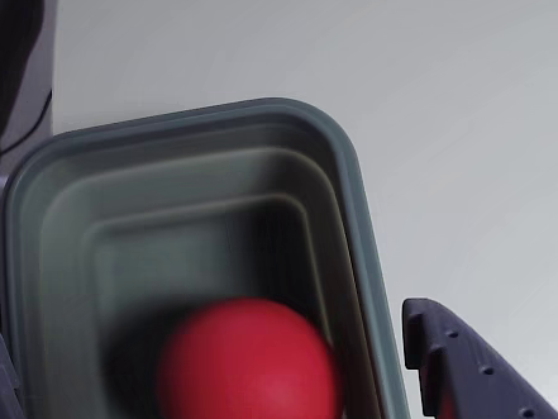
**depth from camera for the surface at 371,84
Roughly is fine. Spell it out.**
Thirty-three centimetres

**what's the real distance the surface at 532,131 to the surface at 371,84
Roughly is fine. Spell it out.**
Eight centimetres

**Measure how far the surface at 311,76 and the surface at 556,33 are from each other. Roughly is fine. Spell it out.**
Thirteen centimetres

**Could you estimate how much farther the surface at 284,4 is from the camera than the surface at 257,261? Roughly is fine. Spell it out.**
Seven centimetres

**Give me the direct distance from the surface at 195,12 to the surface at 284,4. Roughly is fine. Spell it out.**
Five centimetres

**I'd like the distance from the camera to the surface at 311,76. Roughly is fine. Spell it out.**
Thirty-three centimetres

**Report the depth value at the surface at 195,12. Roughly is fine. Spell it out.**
Thirty-five centimetres

